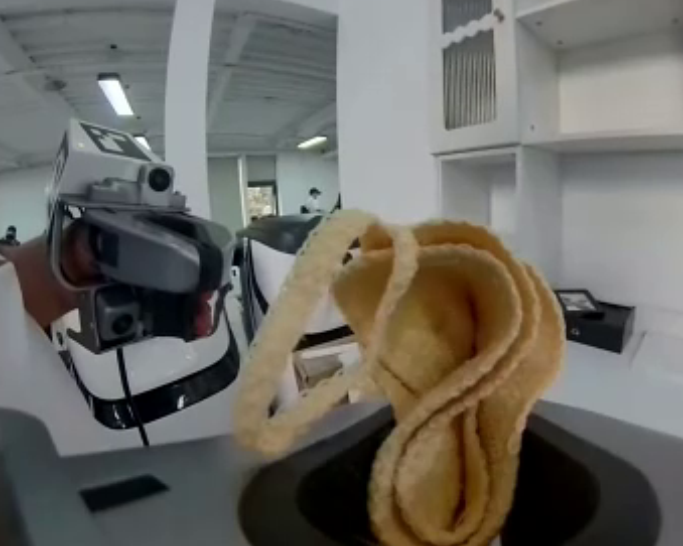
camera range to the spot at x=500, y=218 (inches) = 34.7
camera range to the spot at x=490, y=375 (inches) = 2.7
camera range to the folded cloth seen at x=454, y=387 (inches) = 2.8
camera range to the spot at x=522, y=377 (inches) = 2.6
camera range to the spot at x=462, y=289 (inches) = 3.0
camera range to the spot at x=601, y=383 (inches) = 17.8
